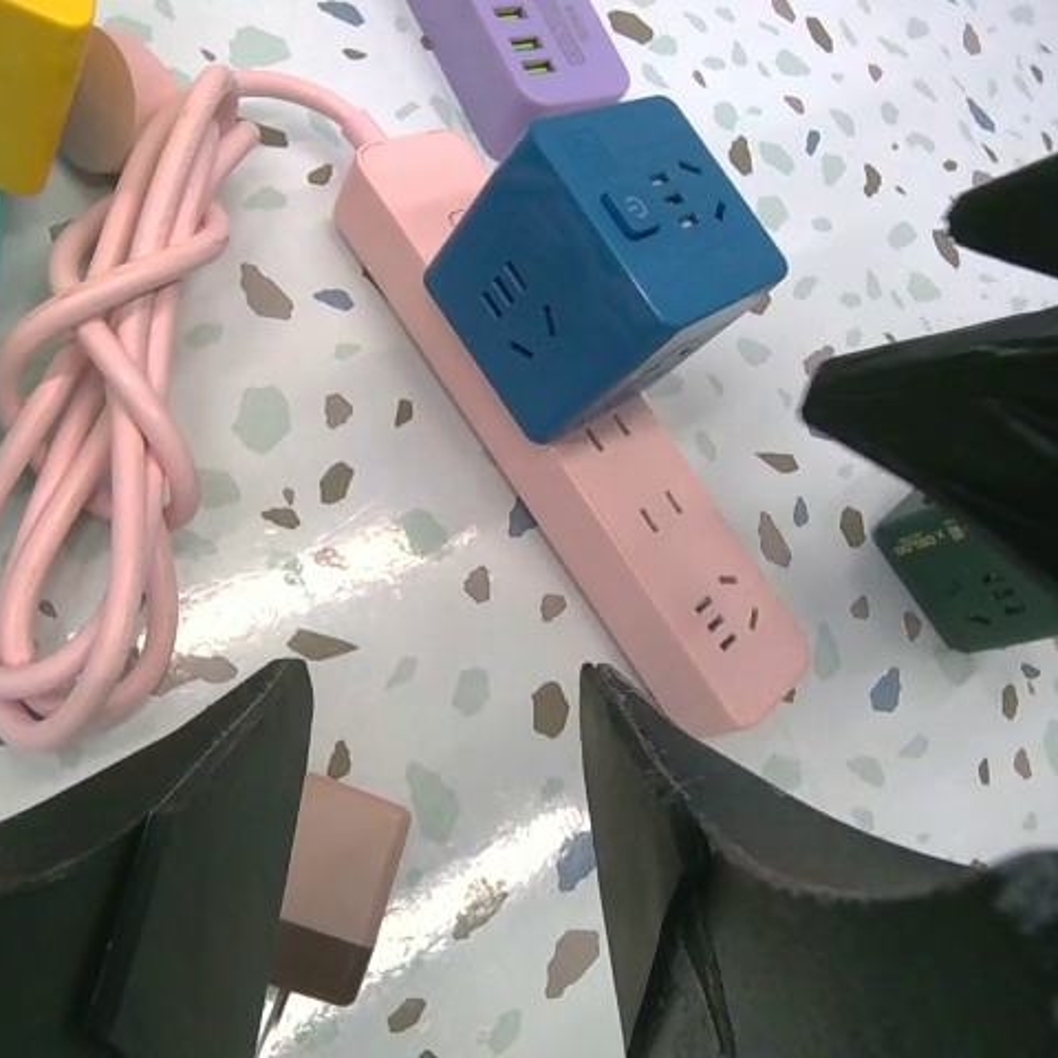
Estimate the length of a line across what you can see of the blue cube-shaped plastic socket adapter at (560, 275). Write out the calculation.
Real span ≈ 8.0 cm
Edge pixels: (466, 343), (718, 164)
Apparent span = √((718 - 466)² + (343 - 164)²) = 309 px
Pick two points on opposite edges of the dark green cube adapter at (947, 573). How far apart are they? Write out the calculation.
Real span ≈ 6.1 cm
Edge pixels: (885, 519), (1026, 642)
Apparent span = √((1026 - 885)² + (642 - 519)²) = 187 px
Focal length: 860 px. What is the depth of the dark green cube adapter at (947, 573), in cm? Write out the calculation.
Depth = focal length × real span / apparent span = 860 × 6.1 / 187 = 28.1 cm
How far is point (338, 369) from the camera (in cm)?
25.9
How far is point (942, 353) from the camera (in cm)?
15.0
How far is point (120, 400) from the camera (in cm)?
19.4
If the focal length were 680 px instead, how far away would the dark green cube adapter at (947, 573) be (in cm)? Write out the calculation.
Depth = focal length × real span / apparent span = 680 × 6.1 / 187 = 22.2 cm
